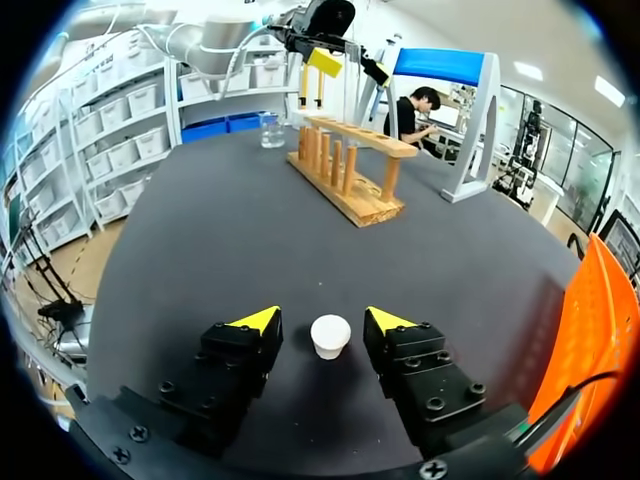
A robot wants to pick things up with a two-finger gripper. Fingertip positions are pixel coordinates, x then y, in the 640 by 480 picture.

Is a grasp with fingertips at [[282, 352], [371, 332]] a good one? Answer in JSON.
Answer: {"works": true}

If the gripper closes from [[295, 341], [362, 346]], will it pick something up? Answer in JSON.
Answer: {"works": true}

